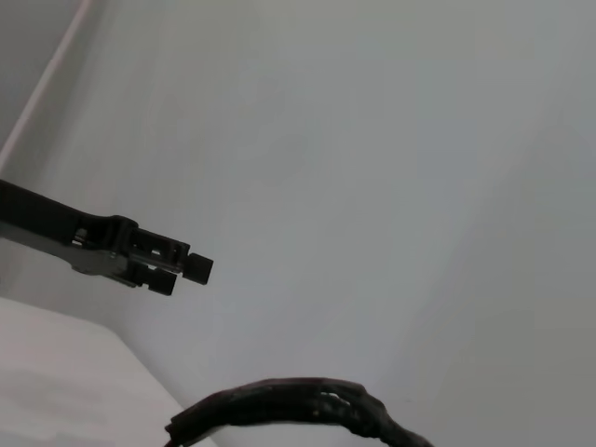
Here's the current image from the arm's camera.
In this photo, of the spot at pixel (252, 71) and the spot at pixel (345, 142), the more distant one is the spot at pixel (252, 71).
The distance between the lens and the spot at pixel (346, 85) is 21.9 inches.
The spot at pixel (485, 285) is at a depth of 15.9 inches.
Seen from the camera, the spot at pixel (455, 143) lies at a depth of 17.9 inches.
